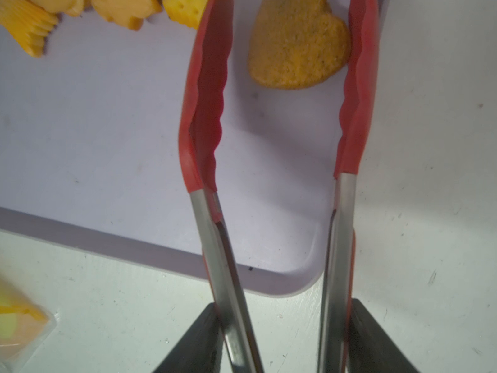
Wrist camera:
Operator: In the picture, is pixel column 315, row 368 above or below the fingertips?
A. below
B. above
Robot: A
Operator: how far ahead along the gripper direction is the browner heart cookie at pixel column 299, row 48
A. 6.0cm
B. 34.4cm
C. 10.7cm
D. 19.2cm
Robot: A
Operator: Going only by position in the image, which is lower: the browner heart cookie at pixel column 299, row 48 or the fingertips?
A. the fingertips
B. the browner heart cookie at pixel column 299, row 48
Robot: A
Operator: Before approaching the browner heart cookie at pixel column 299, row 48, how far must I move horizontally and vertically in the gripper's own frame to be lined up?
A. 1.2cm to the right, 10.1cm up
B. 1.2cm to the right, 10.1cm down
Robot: A
